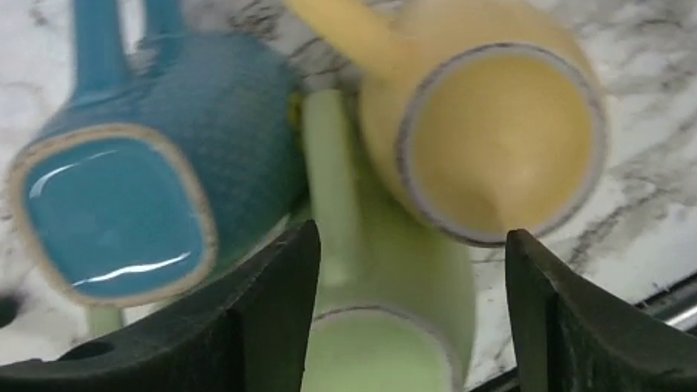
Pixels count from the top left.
Q: Sweeping your eyes across this photo in one direction, from which side, left or right, should you start so that the handle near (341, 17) is seen before the blue mug?
A: Right
Q: If I put my fingers on the left side of the blue mug, from the camera's view, are they between the blue mug and the handle?
A: No
